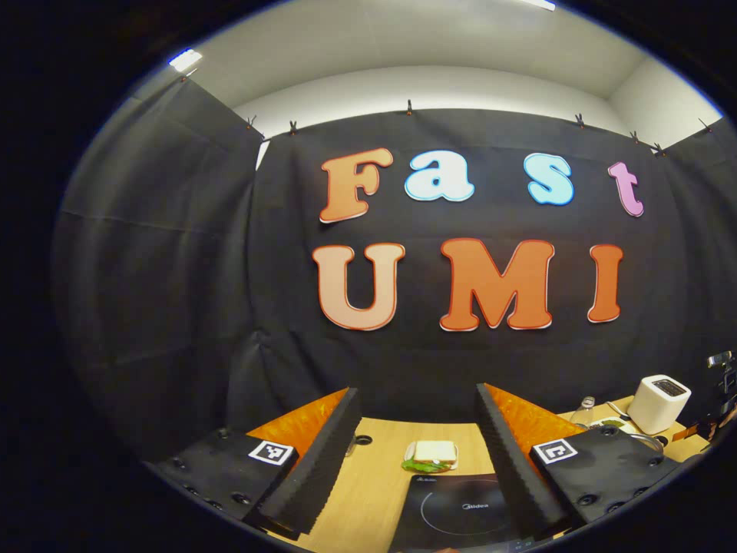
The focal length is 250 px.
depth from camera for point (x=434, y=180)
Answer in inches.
27.5 inches
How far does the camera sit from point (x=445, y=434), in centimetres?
58.5 centimetres
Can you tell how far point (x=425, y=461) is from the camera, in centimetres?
44.0 centimetres
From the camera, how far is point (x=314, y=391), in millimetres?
868 millimetres
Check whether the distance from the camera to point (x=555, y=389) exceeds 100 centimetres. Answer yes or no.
no
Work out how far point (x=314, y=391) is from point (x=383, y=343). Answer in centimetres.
40.2 centimetres
